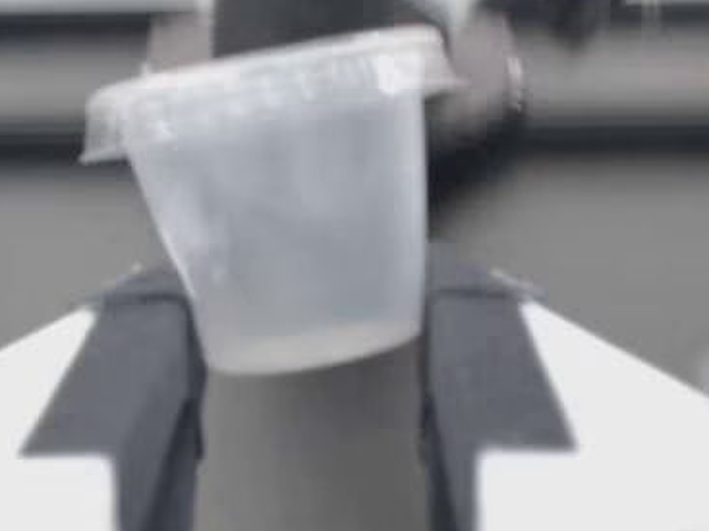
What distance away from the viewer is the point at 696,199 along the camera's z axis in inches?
23.61

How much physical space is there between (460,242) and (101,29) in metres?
0.336

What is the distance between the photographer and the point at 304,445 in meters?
0.443

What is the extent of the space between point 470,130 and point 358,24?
7.8 cm

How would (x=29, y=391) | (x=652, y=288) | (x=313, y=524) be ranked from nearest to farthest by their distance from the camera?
(x=29, y=391)
(x=313, y=524)
(x=652, y=288)

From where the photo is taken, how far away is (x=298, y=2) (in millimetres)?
576

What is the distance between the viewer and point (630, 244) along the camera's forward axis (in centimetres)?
56.5

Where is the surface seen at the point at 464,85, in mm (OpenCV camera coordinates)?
(53, -87, 604)

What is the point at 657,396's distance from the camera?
81mm

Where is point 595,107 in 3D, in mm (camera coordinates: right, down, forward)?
(124, -82, 642)

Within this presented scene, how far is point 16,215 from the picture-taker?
0.591 metres

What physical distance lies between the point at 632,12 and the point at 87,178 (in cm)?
34.8

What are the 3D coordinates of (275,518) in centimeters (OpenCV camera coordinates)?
(-2.6, 8.5, 41.0)

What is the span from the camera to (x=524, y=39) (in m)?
0.745

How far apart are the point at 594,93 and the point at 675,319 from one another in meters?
0.181

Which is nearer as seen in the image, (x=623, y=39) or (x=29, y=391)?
(x=29, y=391)

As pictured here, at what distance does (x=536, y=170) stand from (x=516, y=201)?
0.033 meters

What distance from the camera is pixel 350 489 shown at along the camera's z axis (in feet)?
1.389

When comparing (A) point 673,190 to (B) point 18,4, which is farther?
(B) point 18,4

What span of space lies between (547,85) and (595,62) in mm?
47

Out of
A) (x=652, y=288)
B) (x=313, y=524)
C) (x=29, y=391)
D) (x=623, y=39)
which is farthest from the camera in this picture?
(x=623, y=39)

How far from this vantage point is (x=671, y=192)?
605 millimetres
